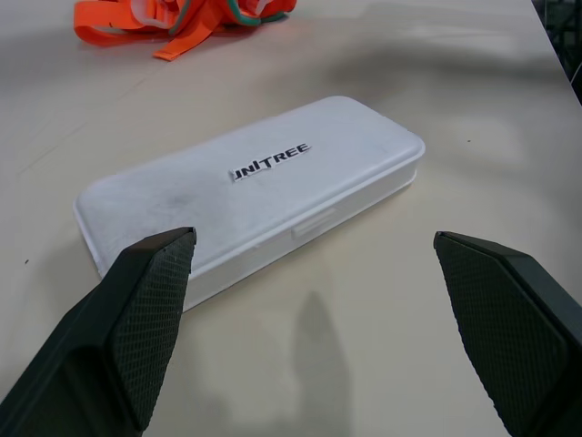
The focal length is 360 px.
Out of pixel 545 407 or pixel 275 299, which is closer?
pixel 545 407

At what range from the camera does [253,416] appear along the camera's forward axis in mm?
145

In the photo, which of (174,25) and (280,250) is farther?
(174,25)

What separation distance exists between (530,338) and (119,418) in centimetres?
7.6

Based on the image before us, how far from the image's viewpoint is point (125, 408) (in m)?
0.063

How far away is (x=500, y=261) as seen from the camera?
0.241 ft

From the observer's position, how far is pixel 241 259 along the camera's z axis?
157 mm

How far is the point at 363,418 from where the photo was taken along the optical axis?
144 millimetres

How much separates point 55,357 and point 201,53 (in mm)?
378

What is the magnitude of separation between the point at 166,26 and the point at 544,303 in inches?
16.62

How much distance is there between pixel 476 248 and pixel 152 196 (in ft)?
0.456

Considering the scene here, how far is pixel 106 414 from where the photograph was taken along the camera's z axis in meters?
0.061

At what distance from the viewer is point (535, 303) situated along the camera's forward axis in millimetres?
64

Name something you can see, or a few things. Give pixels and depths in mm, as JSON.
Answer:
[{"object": "white box", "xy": [250, 187], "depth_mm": 173}]

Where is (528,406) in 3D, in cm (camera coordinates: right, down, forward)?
(4.3, 3.4, 6.4)

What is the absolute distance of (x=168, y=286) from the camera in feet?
0.269

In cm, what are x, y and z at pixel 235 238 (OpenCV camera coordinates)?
(-2.3, 0.8, 15.2)

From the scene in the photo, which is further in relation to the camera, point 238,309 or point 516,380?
point 238,309
